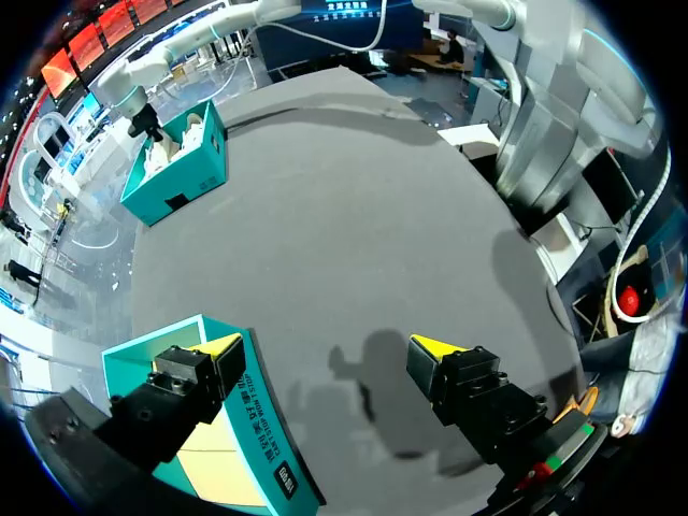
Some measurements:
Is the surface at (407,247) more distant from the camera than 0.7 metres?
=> No.
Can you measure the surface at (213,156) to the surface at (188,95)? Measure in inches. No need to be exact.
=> Approx. 170 inches.
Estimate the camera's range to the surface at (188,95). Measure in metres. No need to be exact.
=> Approx. 2.73 metres.
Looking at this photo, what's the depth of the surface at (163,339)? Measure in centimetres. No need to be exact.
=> Approx. 25 centimetres.
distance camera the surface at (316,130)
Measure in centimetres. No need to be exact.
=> Approx. 59 centimetres.
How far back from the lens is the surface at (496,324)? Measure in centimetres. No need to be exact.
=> Approx. 33 centimetres.
